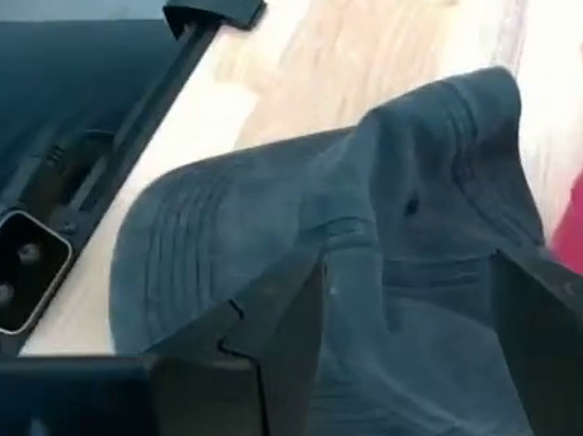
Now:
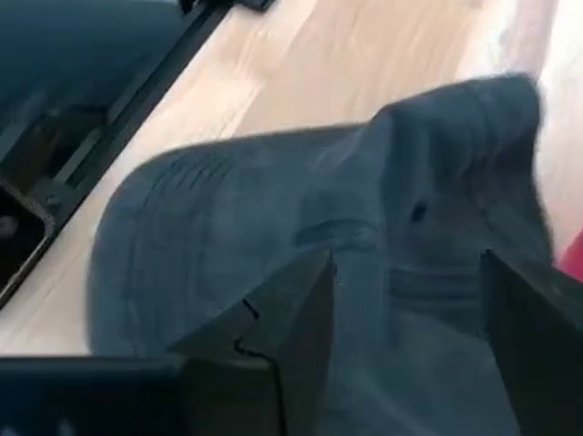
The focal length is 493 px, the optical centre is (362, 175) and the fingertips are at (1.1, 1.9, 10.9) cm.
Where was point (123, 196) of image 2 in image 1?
[135, 215]
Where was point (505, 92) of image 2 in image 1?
[482, 86]
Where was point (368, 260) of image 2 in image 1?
[365, 254]
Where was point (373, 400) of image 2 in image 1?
[380, 380]
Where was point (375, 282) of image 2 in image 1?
[373, 274]
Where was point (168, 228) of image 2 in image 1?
[179, 241]
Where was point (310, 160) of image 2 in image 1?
[304, 167]
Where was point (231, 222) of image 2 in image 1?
[237, 231]
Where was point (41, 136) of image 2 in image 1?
[54, 168]
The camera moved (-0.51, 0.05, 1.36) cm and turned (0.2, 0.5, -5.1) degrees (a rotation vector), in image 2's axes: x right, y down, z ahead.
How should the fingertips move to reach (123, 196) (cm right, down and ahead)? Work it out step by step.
Match in image 1: (135, 215)
Lens distortion: small
Without the rotation = (135, 215) rotated by (-0.2, -0.5, 5.1) degrees = (127, 196)
Shift in x = 127 - 123 = 4 px, too small to triangulate
Estimated depth ≈ 17.8 cm
Right of the camera = (x - centre x) * depth / focal length = (123 - 362) * 17.8 / 493 = -8.6 cm
Down from the camera = (y - centre y) * depth / focal length = (196 - 175) * 17.8 / 493 = 0.8 cm
From the fingertips = (right, down, depth) - fingertips = (-8.6, 0.8, 17.8) - (1.1, 1.9, 10.9) = (-9.7, -1.1, 6.9) cm
If I closed now, would that point be between the fingertips? no
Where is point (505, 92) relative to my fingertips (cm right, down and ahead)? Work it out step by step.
Match in image 1: (482, 86)
Lens distortion: small
Without the rotation = (482, 86) rotated by (-0.2, -0.5, 5.1) degrees = (485, 99)
Shift in x = 485 - 505 = -20 px
Pixels from centre = 485 - 362 = 123 px
Depth = (focal length * move right - pixels from centre * move ahead) / shift = (493 * (-0.51) - 123 * 1.36) / (-20) = (-251.43 - 167.28) / (-20) = -418.71 / (-20) = 20.9 cm
Right of the camera = (x - centre x) * depth / focal length = (505 - 362) * 20.9 / 493 = 6.1 cm
Down from the camera = (y - centre y) * depth / focal length = (92 - 175) * 20.9 / 493 = -3.5 cm
From the fingertips = (right, down, depth) - fingertips = (6.1, -3.5, 20.9) - (1.1, 1.9, 10.9) = (5.0, -5.4, 10.0) cm
If I closed now, would that point be between the fingertips? no
